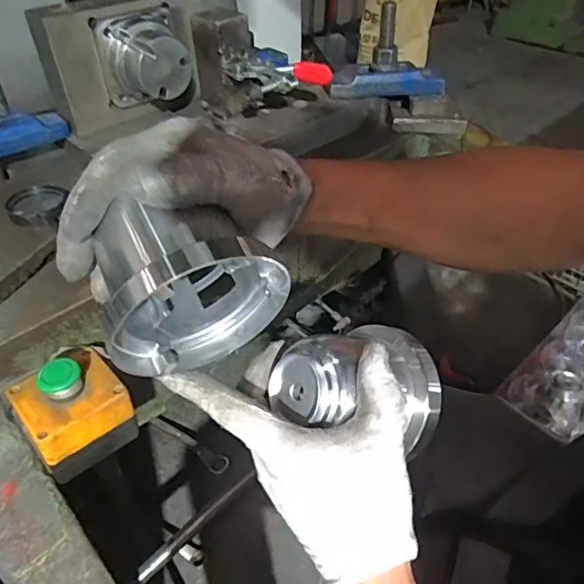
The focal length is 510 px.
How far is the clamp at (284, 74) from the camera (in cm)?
58.6
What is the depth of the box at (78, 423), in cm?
44.1
